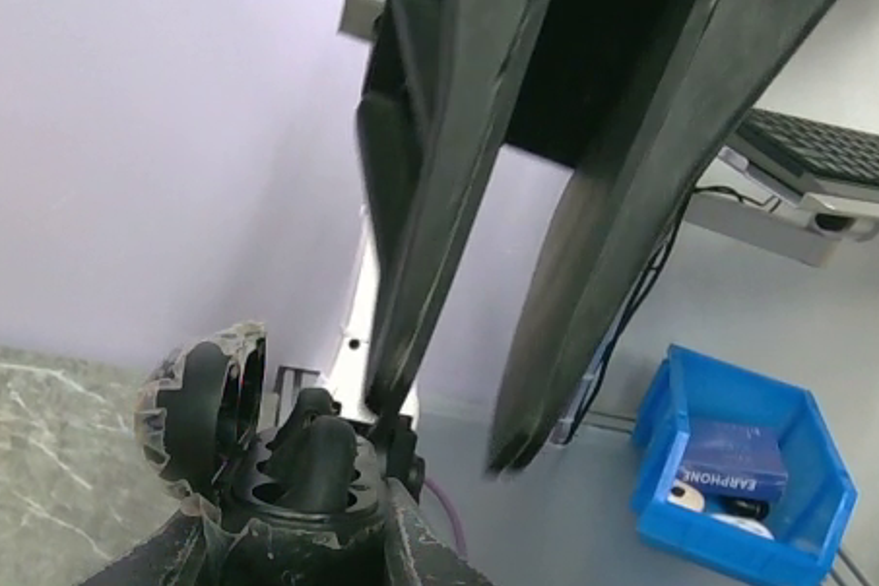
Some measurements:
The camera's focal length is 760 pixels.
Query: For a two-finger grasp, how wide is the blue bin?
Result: 229 millimeters
